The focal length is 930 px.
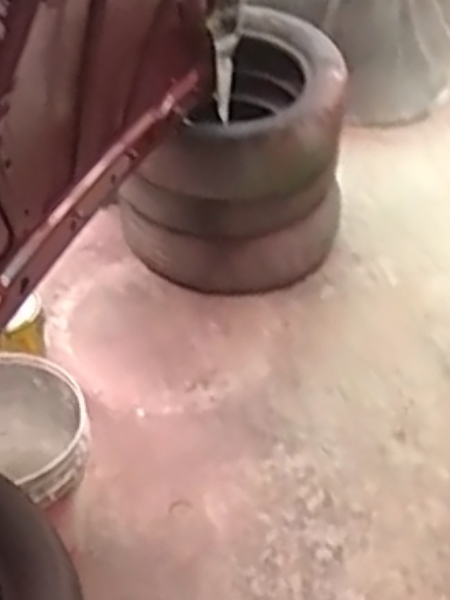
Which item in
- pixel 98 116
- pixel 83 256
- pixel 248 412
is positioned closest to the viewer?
pixel 98 116

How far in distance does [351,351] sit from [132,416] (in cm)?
54.9

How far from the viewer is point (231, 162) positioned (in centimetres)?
207.7

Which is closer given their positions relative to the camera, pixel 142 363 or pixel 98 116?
pixel 98 116

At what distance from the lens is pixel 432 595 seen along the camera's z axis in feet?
5.733

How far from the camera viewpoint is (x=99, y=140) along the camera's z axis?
1520 millimetres

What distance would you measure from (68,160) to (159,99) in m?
0.413

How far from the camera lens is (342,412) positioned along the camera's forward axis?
2.019 metres

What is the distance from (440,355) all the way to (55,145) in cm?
117.8

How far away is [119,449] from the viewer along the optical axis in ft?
6.392

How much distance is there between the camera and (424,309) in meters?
2.456

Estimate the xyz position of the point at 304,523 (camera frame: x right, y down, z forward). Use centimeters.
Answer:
(15.0, 43.2, 184.5)

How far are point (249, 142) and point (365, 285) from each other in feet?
1.549

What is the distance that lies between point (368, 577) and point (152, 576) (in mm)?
396

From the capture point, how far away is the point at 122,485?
1.878 m

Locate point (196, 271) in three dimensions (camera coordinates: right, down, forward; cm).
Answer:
(-7.2, -7.3, 232.9)

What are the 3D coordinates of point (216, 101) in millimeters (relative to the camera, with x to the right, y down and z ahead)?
(-20, -447, 2081)

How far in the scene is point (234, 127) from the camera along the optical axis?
2.039 m

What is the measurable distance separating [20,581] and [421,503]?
0.995 metres

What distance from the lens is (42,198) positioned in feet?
4.427

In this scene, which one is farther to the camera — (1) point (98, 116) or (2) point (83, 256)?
(2) point (83, 256)

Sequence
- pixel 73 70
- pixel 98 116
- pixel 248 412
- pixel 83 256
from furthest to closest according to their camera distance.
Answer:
pixel 83 256 > pixel 248 412 > pixel 98 116 > pixel 73 70

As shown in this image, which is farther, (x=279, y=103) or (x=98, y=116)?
(x=279, y=103)
